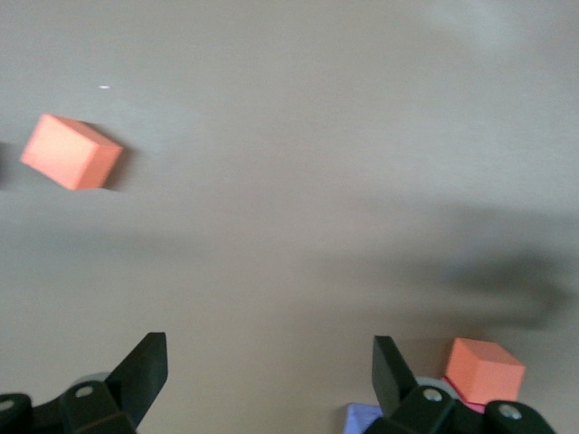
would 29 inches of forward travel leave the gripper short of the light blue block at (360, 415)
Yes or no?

no

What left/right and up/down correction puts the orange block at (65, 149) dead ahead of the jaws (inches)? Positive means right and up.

(-9.4, +4.8)

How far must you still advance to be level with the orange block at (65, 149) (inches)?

9.0

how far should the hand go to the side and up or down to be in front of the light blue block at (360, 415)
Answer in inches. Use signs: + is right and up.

(+4.1, -9.4)

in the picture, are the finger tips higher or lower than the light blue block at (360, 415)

higher

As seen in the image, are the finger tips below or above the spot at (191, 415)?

above

